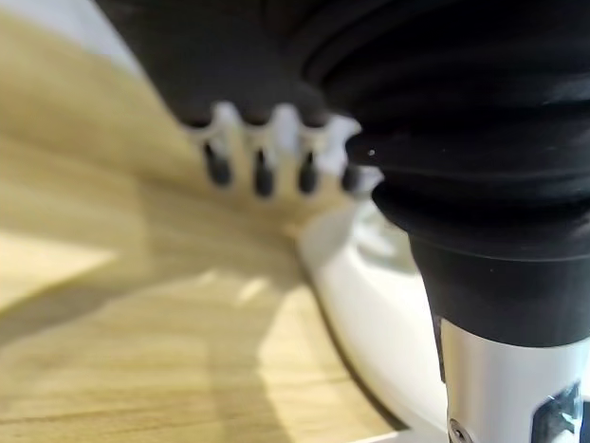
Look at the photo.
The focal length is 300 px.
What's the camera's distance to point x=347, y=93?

About 7.1cm.

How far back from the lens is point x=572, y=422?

About 9.4cm.

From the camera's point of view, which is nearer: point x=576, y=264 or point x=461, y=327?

Point x=576, y=264.

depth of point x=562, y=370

About 8.2cm.

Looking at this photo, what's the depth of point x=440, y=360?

About 10.5cm.

